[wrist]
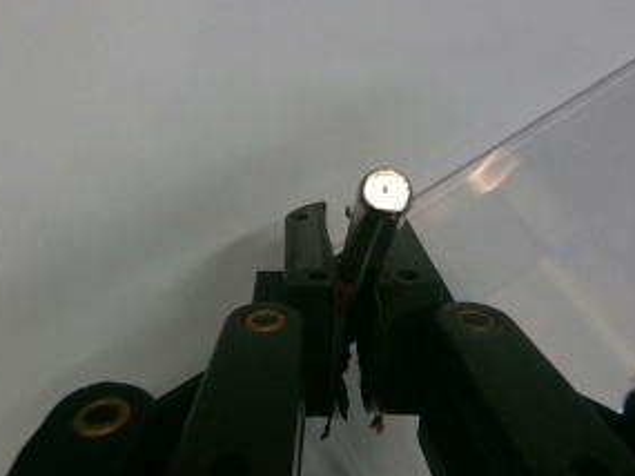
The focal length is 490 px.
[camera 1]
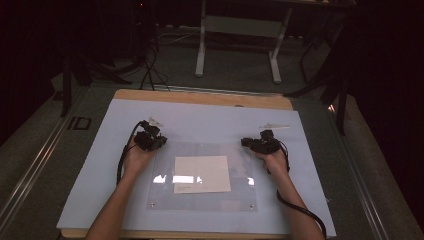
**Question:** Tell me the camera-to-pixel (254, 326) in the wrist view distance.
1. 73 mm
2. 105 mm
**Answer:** 1

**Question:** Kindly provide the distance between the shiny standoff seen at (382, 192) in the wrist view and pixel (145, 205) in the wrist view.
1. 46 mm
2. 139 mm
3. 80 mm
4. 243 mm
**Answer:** 3

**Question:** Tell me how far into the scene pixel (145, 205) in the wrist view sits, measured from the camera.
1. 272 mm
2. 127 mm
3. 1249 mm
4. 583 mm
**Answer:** 2

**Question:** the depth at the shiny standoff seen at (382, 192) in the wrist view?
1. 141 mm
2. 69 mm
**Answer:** 2

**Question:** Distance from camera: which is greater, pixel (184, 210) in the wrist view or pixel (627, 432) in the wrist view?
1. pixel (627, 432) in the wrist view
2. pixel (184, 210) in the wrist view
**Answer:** 2

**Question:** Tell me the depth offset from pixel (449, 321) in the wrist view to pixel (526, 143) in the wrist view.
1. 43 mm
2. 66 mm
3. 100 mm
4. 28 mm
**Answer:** 2

